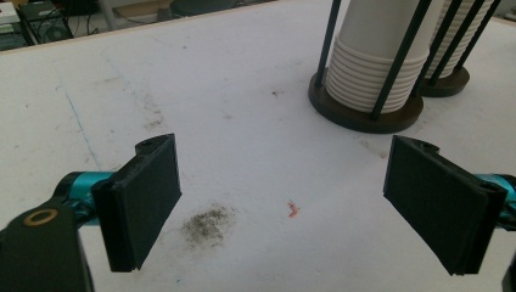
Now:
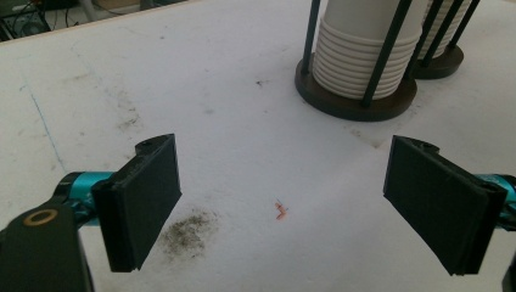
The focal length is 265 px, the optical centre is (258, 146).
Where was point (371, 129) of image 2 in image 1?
[379, 141]
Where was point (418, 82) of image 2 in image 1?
[424, 99]
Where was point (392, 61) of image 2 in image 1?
[400, 79]
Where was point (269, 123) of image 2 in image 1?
[283, 130]
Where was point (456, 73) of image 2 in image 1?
[462, 93]
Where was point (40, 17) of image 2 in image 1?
[64, 22]
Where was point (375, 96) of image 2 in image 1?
[383, 110]
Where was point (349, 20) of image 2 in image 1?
[362, 39]
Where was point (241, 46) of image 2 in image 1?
[258, 59]
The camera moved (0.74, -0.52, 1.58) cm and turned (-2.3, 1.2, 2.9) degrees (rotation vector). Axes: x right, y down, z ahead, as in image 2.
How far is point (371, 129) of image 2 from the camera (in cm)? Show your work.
Match in image 1: (379, 141)
Lens distortion: small
With the camera's turn undone = (379, 141) rotated by (2.3, -1.2, -2.9) degrees = (372, 125)
Disparity in y = 125 - 129 = -4 px, too small to triangulate
Estimated depth ≈ 20.8 cm
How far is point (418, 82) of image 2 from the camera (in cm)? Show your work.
Match in image 1: (424, 99)
Lens distortion: small
With the camera's turn undone = (424, 99) rotated by (2.3, -1.2, -2.9) degrees = (415, 80)
Disparity in x = 415 - 418 = -3 px, too small to triangulate
Estimated depth ≈ 25.7 cm
